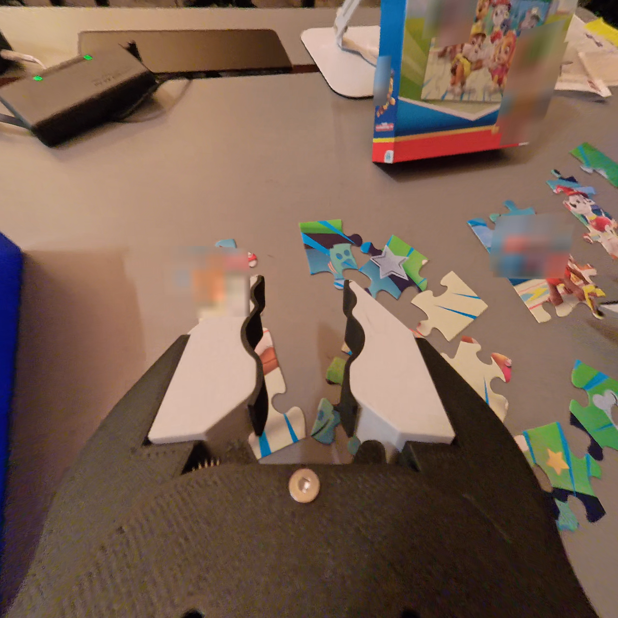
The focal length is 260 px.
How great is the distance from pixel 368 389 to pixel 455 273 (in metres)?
0.216

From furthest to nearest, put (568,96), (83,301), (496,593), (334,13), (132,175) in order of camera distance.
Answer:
(334,13) > (568,96) > (132,175) > (83,301) > (496,593)

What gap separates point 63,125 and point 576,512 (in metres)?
0.523

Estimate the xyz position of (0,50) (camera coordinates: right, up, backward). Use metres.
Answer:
(-0.331, 0.277, -0.278)

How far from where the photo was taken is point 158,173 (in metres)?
0.254

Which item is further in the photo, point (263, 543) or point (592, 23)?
point (592, 23)

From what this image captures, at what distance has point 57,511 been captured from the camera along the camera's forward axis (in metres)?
0.131

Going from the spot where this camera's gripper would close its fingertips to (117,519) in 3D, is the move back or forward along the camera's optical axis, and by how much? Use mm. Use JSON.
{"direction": "back", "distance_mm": 104}

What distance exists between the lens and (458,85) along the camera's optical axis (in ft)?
0.797

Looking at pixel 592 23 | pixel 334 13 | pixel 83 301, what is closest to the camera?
pixel 83 301

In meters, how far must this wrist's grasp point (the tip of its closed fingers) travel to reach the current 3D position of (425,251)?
0.154

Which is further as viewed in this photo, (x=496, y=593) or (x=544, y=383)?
(x=544, y=383)

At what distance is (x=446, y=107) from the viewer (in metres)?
0.250

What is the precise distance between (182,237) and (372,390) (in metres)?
0.219

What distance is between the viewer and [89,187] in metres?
0.239

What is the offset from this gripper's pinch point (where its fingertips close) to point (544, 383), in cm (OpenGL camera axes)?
(19.0, -7.5, -5.7)

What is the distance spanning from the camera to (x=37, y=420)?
0.164 metres

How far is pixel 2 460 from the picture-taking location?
15.1 centimetres

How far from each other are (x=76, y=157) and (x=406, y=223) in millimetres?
329

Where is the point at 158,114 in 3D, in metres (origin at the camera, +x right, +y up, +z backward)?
(-0.167, 0.215, -0.287)

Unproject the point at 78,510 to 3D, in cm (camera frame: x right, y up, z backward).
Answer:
(-4.4, -3.9, -5.0)

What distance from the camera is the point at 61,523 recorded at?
4.8cm

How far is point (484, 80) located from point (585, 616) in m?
0.360

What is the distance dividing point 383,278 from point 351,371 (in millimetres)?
170

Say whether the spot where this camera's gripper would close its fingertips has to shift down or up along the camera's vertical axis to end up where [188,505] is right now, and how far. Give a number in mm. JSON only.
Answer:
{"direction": "down", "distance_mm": 50}

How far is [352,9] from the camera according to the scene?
12.54 inches

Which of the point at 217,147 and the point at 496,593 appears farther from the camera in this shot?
the point at 217,147
